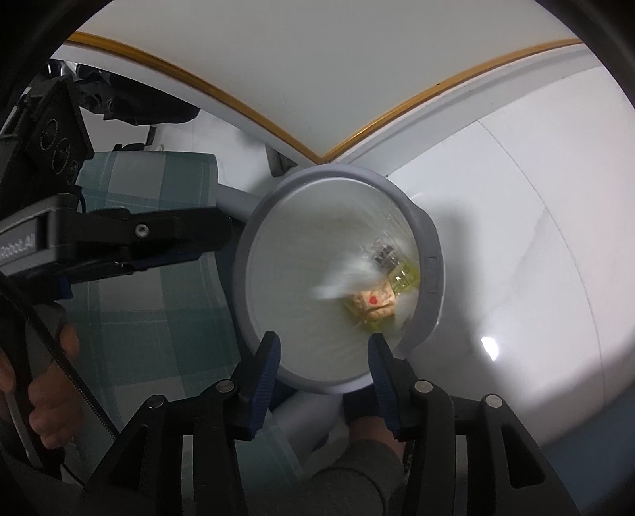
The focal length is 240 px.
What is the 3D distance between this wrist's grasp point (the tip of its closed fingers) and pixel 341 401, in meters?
0.244

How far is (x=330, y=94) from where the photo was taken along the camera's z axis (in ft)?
0.679

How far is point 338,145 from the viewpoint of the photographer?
0.926 ft

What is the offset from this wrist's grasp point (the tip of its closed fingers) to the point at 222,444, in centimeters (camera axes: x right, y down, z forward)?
(-2.7, 0.7, -8.1)

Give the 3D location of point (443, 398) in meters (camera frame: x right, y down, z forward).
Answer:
(0.038, 0.039, 0.064)

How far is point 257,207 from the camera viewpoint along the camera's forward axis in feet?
0.736

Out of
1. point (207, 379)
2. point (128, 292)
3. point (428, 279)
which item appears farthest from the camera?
point (207, 379)

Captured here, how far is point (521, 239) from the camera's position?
246 millimetres

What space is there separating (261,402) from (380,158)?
33.7 cm

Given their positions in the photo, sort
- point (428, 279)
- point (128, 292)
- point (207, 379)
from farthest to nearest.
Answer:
point (207, 379)
point (128, 292)
point (428, 279)

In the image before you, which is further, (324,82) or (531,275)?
(531,275)

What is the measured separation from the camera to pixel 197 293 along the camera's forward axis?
0.256 m

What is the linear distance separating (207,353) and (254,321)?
0.065 meters

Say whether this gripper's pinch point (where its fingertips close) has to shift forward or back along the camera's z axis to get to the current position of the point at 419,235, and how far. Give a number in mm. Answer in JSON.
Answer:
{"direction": "forward", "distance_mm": 24}

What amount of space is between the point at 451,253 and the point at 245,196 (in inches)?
12.52

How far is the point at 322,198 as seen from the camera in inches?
8.73

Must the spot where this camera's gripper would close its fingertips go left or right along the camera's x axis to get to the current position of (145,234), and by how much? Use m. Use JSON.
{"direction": "left", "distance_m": 0.068}

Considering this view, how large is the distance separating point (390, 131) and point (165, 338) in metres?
0.353

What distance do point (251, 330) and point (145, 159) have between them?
0.263 metres

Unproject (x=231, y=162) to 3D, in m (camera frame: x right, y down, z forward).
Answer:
(-0.291, -0.357, 0.678)

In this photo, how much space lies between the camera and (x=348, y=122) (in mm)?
250

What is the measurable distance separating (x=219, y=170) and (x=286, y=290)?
65.5cm

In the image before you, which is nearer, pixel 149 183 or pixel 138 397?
pixel 138 397

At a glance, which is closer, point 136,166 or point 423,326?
point 423,326

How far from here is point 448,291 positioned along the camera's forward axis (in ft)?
1.000

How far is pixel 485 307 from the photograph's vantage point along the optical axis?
0.274m

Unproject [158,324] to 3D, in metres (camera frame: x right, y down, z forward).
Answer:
(-0.166, 0.050, 0.202)
